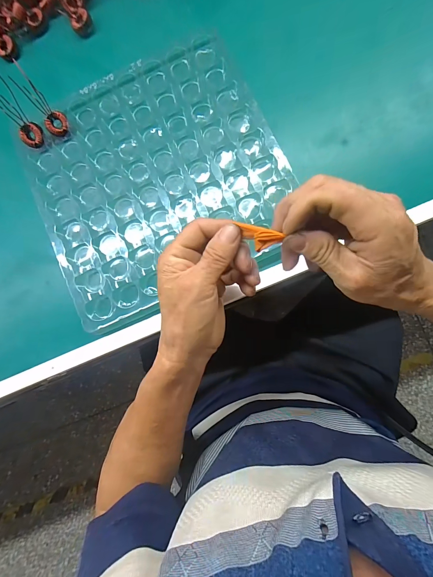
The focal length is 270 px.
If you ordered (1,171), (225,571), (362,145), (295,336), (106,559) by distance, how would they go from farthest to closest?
(295,336) > (1,171) > (362,145) > (106,559) > (225,571)

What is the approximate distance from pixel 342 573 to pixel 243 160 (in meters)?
0.341

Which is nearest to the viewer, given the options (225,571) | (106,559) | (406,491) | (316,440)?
(225,571)

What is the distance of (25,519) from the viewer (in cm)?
99.2

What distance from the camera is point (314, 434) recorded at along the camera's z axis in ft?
0.933

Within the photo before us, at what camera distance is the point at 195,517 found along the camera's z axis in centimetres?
21.3

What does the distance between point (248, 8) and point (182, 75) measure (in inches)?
4.98

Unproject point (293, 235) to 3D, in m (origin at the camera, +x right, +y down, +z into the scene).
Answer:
(0.054, -0.038, 0.192)

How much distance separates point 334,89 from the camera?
32.4 cm

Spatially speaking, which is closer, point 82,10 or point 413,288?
point 413,288

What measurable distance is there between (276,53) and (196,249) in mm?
293

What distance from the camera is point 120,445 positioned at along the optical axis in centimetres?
28.0

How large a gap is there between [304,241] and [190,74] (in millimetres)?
292

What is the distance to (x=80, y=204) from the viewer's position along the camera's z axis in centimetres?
32.7

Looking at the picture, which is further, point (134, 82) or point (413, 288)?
point (134, 82)

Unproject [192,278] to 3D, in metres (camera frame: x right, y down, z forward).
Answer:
(-0.018, -0.008, 0.205)

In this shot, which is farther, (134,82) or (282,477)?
(134,82)

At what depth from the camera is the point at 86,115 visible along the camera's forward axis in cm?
35.3

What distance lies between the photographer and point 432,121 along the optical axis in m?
0.313

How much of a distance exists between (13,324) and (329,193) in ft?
1.234

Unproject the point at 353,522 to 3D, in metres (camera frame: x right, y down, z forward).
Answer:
(0.082, 0.140, 0.162)

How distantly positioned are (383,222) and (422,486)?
19.4cm

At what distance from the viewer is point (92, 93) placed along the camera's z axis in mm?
340
